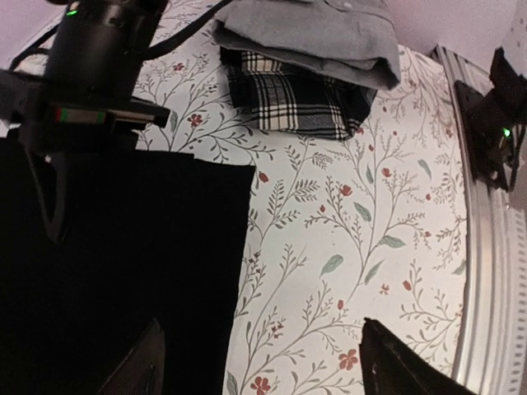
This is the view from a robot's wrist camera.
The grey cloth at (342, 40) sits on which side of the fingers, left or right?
right

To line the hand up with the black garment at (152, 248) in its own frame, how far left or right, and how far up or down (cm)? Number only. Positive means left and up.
(9, -4)

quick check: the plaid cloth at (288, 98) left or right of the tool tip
right

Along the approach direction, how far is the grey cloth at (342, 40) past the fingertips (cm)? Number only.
23

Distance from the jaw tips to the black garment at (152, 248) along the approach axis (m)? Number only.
0.10

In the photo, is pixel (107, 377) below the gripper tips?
Yes.

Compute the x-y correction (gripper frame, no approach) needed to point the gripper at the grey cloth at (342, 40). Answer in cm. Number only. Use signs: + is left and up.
(-8, 12)

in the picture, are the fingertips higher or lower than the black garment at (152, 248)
Lower.

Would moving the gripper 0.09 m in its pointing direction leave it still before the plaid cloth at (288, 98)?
Yes.

